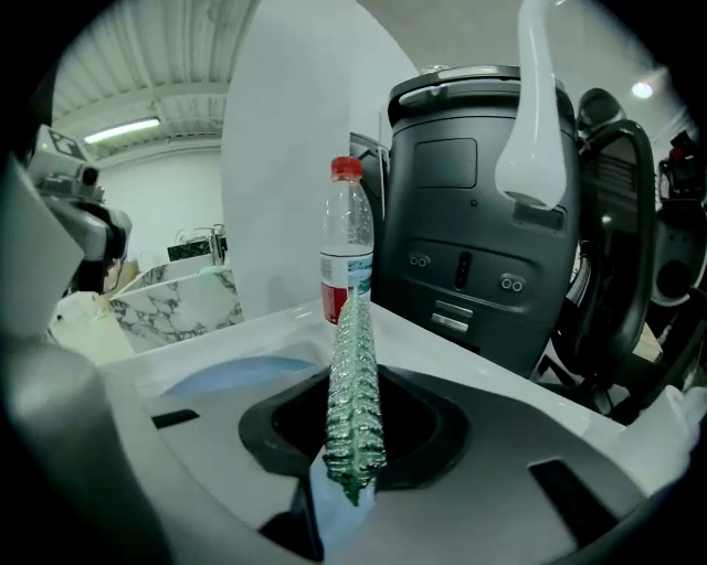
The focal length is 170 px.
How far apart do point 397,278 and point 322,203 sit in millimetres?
310

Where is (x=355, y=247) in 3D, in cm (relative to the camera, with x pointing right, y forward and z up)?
(-0.1, 17.1, 3.7)

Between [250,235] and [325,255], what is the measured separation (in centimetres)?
15.7

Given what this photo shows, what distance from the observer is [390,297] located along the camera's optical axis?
53.4cm

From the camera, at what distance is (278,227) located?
267 mm

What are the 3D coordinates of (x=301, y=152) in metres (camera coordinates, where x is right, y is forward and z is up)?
(-0.098, 0.243, 0.231)

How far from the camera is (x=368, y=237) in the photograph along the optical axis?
17.4 cm

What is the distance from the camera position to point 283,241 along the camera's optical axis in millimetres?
280

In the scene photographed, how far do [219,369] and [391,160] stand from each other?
620mm

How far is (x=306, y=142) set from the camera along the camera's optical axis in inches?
9.48

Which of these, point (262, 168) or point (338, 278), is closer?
point (338, 278)

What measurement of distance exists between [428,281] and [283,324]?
1.206 ft

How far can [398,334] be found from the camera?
0.22 m

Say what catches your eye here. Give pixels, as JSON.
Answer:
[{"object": "green scrubber", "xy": [356, 364]}]

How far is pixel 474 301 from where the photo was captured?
14.06 inches

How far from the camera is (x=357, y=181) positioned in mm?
160

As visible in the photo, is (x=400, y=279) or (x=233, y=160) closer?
(x=233, y=160)

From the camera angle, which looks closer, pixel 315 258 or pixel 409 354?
pixel 409 354
